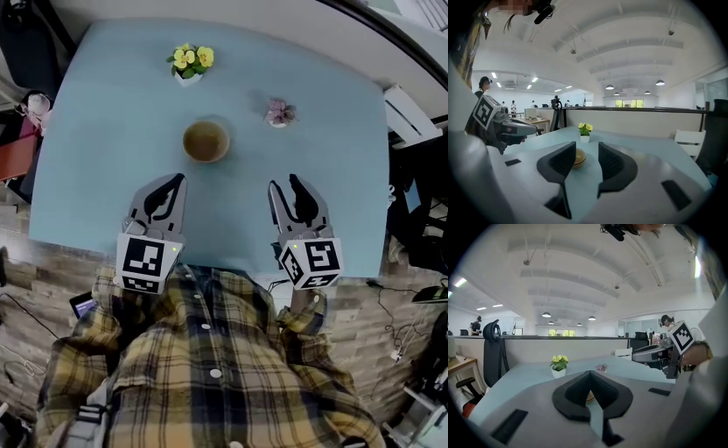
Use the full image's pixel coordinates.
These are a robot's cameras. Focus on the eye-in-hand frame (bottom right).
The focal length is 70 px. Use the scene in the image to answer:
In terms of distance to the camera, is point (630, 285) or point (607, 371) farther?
point (630, 285)

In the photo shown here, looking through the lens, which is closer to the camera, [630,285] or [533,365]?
[533,365]

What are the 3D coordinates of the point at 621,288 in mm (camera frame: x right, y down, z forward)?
(1773, -2703, 2911)

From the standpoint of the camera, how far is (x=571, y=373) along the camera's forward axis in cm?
43.3

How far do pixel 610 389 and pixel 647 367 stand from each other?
731 mm

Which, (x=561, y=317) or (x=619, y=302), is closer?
(x=619, y=302)

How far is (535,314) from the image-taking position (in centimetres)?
428.1

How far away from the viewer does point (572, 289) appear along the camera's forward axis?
125.82 inches

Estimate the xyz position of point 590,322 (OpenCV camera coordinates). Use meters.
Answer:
(0.114, -1.295, 5.752)

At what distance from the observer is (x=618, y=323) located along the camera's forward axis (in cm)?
451.8

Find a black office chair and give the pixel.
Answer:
(492, 350)

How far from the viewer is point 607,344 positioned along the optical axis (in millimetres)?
931

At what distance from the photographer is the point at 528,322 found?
373.9 cm

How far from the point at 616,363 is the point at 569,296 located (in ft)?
14.78

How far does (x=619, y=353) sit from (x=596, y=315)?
525.6 cm

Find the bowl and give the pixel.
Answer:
[589, 397]

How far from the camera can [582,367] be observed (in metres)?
0.54

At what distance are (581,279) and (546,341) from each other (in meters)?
3.50

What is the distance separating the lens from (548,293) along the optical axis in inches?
123.59
